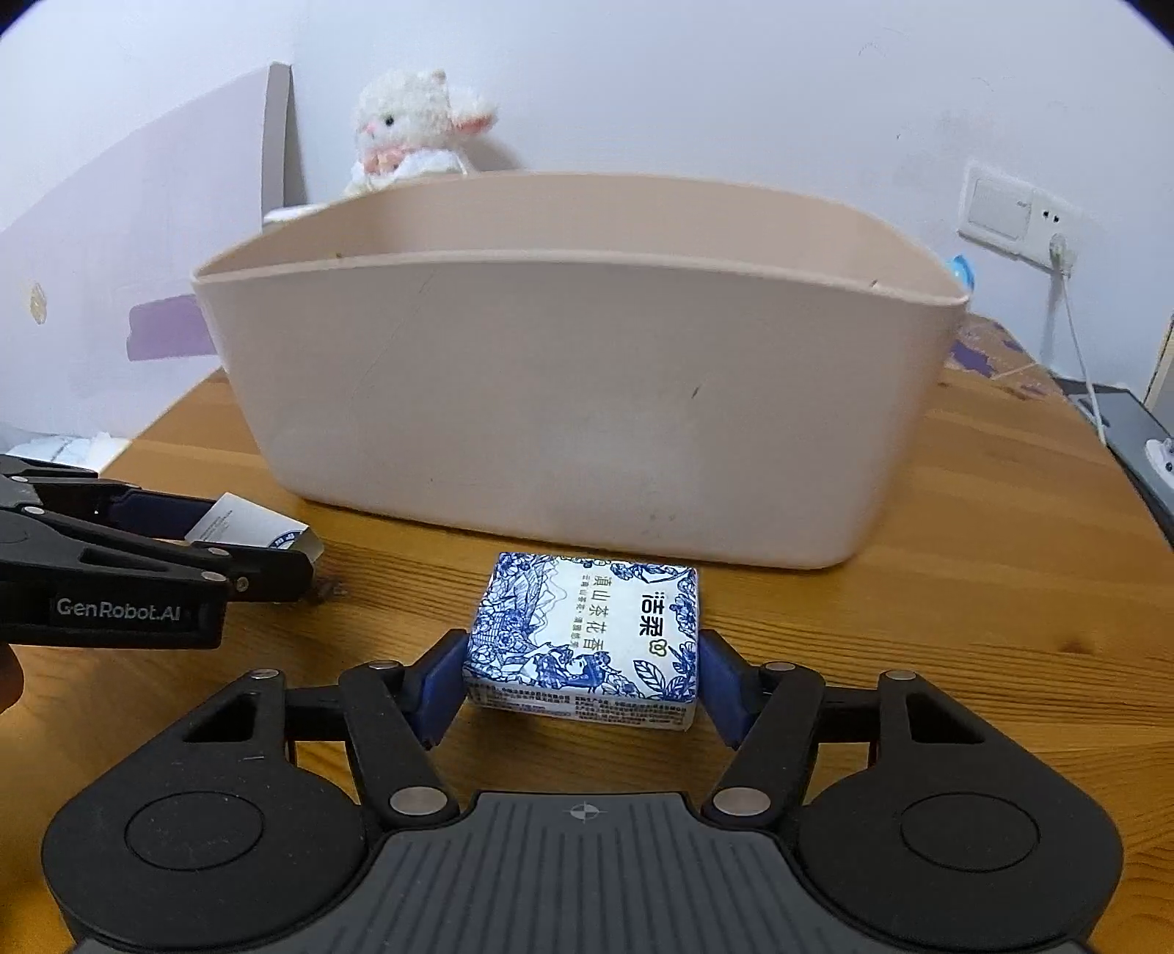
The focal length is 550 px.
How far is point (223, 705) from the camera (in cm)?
7.2
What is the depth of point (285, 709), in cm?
7.7
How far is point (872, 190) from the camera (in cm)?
44.2
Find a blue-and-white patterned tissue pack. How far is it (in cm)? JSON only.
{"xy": [572, 637], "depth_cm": 13.4}
